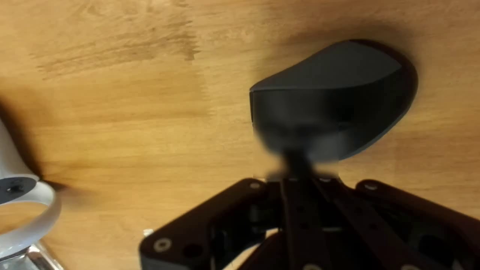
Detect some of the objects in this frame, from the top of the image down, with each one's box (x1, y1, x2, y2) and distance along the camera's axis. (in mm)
1. black computer mouse: [250, 40, 418, 161]; 155 mm
2. white plastic handled device: [0, 121, 61, 258]; 280 mm

